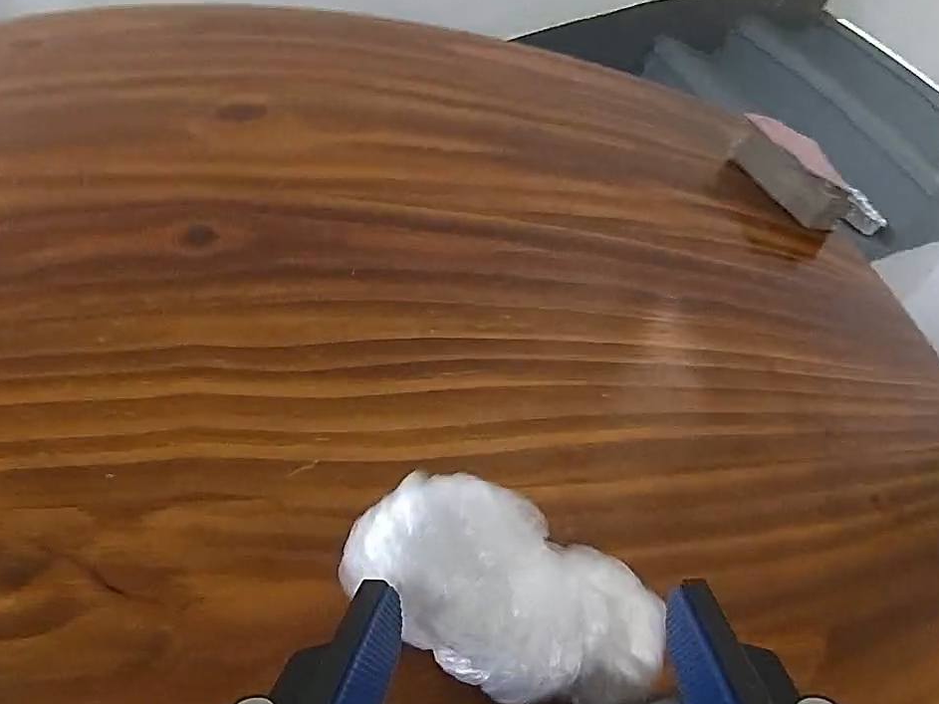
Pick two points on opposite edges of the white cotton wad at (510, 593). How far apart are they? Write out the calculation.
Actual span ~ 3.7 cm
Edge pixels: (455, 677), (547, 539)
Apparent span = sqrt((547 - 455)**2 + (677 - 539)**2) = 166 px
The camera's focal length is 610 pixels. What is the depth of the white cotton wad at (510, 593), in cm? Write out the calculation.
Distance = focal length * actual span / apparent span = 610 * 3.7 / 166 = 13.6 cm
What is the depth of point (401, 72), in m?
0.35
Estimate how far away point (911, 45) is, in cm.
120.9
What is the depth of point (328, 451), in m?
0.17
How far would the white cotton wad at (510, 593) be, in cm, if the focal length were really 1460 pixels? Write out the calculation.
Distance = focal length * actual span / apparent span = 1460 * 3.7 / 166 = 32.5 cm
